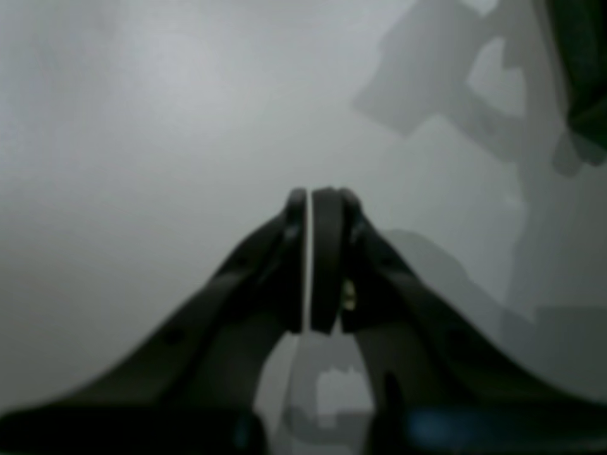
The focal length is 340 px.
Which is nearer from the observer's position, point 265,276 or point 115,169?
point 265,276

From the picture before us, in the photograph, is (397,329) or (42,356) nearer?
(397,329)

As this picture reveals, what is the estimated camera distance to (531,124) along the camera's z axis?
0.155 meters

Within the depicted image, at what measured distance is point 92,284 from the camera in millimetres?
150

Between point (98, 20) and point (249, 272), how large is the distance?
14.3 centimetres

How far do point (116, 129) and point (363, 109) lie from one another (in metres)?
0.107

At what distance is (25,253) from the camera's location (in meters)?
0.149

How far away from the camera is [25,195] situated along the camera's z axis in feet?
0.489

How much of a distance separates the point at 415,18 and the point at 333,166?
0.077m

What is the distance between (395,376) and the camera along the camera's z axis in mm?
72

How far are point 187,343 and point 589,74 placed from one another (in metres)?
0.200

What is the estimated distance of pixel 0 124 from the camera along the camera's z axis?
0.487ft

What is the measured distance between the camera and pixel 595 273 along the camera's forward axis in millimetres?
161

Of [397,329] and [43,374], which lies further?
[43,374]

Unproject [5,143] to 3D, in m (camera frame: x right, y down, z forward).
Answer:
(-0.125, -0.035, 0.148)

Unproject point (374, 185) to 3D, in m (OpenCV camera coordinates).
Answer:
(0.032, -0.019, 0.154)

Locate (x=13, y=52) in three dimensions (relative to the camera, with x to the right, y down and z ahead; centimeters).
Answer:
(-12.2, -7.4, 14.9)

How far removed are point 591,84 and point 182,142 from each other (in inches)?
7.41

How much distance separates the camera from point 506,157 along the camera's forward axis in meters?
0.155

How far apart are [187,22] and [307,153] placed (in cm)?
7.7

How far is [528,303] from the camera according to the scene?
0.159 meters
